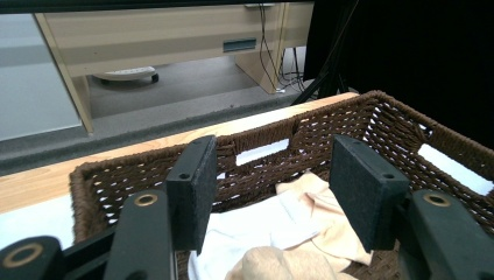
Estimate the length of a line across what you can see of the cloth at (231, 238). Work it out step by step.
Real size ≈ 14.8 cm
Endpoints: (188, 259), (303, 206)
Apparent size = √((303 - 188)² + (259 - 206)²) = 127 px
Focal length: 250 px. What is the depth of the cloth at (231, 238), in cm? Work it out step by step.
Distance = focal length × real size / apparent size = 250 × 14.8 / 127 = 29.1 cm
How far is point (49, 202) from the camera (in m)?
0.33
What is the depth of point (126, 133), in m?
1.41
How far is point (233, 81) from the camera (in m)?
1.96
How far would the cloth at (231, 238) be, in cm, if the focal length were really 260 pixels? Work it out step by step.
Distance = focal length × real size / apparent size = 260 × 14.8 / 127 = 30.3 cm
